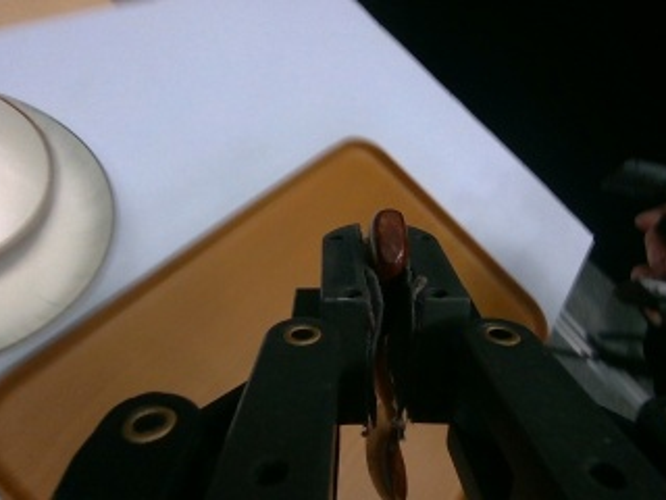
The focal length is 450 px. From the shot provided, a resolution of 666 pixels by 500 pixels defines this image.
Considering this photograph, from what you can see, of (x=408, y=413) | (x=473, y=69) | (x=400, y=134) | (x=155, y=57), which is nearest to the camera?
(x=408, y=413)

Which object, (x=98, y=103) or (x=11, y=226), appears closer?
(x=11, y=226)

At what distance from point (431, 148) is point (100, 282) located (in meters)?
0.357

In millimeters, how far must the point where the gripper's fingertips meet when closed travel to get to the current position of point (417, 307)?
34

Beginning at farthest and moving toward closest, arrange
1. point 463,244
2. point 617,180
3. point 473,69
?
1. point 473,69
2. point 463,244
3. point 617,180

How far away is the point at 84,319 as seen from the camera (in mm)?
261

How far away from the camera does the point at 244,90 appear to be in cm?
42.0

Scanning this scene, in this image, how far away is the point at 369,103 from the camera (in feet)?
1.606

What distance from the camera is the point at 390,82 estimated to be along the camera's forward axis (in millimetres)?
526

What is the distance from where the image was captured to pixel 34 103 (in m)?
0.325

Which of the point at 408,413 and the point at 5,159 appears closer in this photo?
the point at 408,413

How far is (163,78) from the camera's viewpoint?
387 millimetres

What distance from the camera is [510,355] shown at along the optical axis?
0.221 feet

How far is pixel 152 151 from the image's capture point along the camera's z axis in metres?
0.348

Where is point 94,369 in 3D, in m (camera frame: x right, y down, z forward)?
(-0.137, 0.069, 0.259)

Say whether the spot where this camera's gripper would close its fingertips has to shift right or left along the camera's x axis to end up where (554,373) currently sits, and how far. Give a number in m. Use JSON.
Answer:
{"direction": "right", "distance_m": 0.021}

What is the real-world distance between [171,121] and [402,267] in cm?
33.3

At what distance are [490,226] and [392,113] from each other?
0.162 m

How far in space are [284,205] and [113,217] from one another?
5.30 inches

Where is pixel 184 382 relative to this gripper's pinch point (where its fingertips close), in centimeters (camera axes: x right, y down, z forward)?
(-10.1, 7.4, 16.3)

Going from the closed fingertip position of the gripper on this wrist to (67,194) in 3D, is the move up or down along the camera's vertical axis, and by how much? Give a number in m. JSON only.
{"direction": "up", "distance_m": 0.043}

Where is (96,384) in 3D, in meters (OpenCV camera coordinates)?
(-0.135, 0.077, 0.256)

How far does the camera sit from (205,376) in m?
0.283

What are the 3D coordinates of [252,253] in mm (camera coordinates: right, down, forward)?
(-60, 2, 340)

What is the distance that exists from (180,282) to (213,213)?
6.4 centimetres

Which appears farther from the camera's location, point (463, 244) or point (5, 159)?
point (463, 244)

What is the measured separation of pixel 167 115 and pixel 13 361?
215 mm
